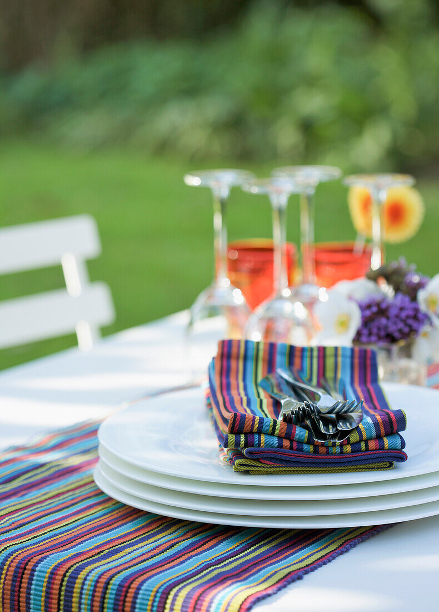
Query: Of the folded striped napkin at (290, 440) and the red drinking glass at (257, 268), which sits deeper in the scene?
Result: red drinking glass
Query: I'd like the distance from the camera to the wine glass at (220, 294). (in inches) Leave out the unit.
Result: 46.5
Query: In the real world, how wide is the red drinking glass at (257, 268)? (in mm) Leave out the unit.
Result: 79
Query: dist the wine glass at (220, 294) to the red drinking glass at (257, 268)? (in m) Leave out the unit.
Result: 0.143
